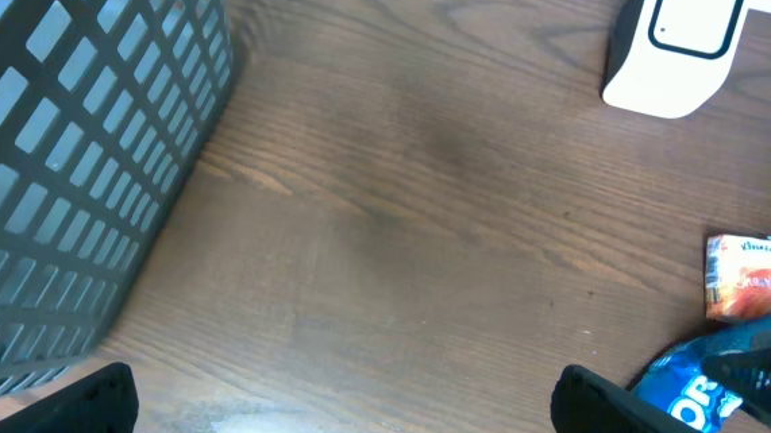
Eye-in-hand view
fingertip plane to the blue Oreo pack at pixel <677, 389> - 18.7 centimeters
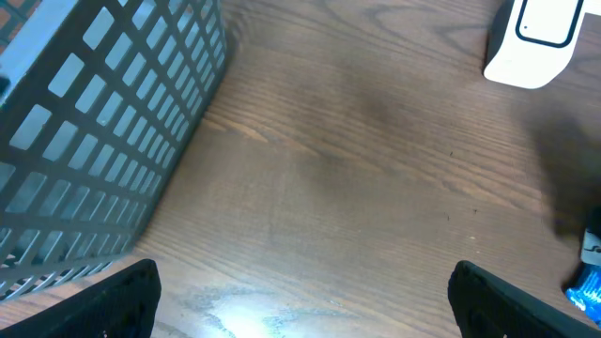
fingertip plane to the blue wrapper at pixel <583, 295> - 18.5 centimeters
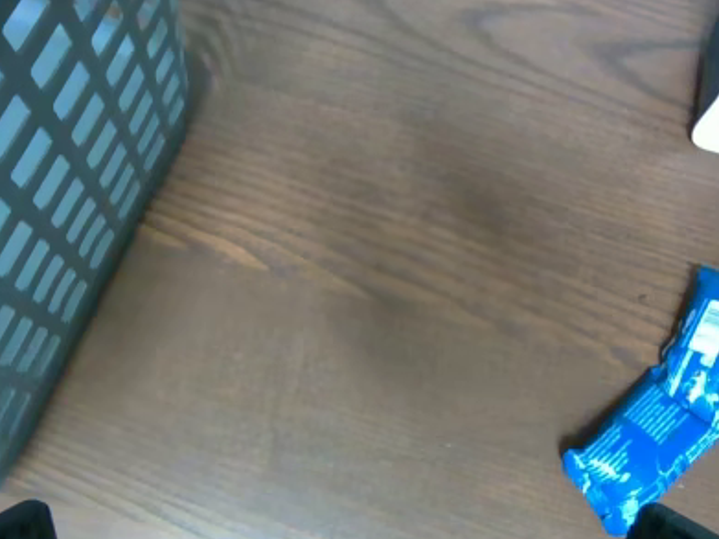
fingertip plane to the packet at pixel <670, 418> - 23.6 centimeters
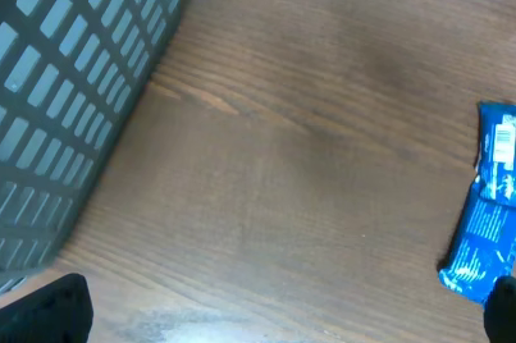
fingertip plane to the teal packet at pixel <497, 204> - 24.7 centimeters
